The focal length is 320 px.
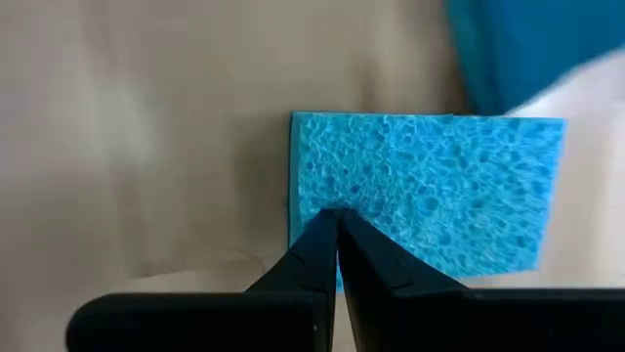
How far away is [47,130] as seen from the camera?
0.306 feet

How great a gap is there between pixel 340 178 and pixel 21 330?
4.49 inches

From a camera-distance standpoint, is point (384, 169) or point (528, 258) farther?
point (528, 258)

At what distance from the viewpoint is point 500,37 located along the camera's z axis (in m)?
0.115

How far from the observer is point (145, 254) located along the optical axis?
109mm

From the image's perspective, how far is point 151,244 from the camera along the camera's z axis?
4.30 inches

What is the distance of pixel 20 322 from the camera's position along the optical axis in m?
0.101

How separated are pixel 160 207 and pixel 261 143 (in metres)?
0.041

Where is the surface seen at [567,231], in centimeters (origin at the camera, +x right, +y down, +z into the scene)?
(13.8, 2.9, 16.9)

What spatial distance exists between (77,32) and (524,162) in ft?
0.511

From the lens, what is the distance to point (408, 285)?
6.0 cm

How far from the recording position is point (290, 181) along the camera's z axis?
0.114 meters

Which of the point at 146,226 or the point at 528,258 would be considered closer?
the point at 146,226

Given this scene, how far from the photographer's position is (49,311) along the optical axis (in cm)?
10.3

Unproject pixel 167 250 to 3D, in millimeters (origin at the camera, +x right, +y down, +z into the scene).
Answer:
(-51, 26, 111)

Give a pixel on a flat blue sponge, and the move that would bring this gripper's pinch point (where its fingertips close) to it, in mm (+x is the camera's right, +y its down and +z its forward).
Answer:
(429, 196), offset (32, -11, 5)

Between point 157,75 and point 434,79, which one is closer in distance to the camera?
point 157,75

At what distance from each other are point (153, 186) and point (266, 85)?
0.166ft
